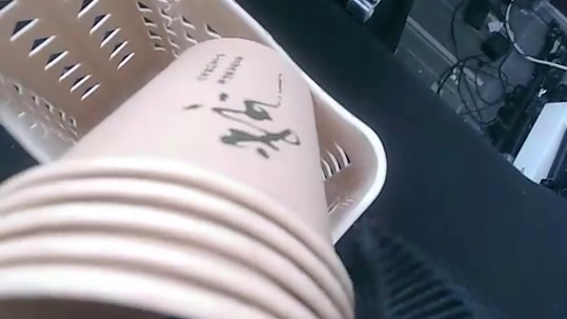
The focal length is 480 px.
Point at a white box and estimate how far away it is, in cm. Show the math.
Location: (549, 139)
Opposite edges: (531, 130), (559, 146)
Span in pixels = sqrt((559 - 531)^2 + (146 - 130)^2) = 32 px
Physical span ≈ 5.7 cm
Depth = focal length * physical span / span in pixels = 480 * 5.7 / 32 = 85.5 cm
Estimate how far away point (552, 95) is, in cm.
93.4
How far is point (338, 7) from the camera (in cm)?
37.6
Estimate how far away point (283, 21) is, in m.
0.358
